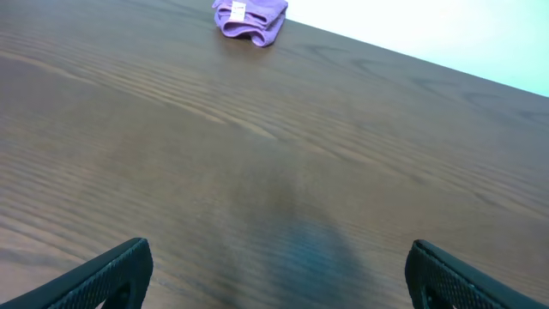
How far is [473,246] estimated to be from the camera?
0.898 ft

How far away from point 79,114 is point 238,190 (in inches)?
7.44

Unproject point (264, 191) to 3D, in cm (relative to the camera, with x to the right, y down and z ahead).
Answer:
(-1.1, 3.6, 27.0)

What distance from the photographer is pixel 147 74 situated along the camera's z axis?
35.7 centimetres

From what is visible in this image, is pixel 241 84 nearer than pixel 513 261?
No

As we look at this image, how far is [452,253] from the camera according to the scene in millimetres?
263

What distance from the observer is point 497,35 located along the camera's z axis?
0.532 metres

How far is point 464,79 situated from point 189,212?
570 millimetres

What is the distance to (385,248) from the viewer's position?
0.832ft

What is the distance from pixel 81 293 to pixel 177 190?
0.194 m

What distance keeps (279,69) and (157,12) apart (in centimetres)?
24.6

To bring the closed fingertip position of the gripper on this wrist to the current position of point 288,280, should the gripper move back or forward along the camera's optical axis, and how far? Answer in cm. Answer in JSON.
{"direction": "forward", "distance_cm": 12.3}

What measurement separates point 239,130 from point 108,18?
310mm

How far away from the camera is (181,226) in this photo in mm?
231

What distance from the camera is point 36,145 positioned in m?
0.255

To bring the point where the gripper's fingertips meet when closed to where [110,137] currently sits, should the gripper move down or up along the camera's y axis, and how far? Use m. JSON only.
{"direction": "up", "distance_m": 0.051}

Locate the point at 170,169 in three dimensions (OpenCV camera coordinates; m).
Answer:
(-0.101, 0.014, 0.266)

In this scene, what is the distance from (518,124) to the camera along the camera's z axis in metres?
0.458

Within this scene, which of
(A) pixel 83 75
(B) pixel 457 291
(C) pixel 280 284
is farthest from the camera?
(A) pixel 83 75

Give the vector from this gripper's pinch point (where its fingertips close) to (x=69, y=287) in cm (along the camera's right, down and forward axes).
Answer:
(-4.5, -0.4, -3.5)

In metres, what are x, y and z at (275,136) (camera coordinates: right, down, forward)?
(0.000, -0.022, 0.326)

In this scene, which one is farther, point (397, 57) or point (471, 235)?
point (397, 57)

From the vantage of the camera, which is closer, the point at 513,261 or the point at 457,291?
the point at 457,291

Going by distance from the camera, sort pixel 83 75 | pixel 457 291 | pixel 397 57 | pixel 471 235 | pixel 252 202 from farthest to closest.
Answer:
pixel 397 57 > pixel 83 75 > pixel 471 235 > pixel 252 202 > pixel 457 291

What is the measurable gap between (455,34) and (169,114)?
56.1 cm

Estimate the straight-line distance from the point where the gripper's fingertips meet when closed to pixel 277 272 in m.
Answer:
0.139

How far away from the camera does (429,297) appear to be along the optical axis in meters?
0.083
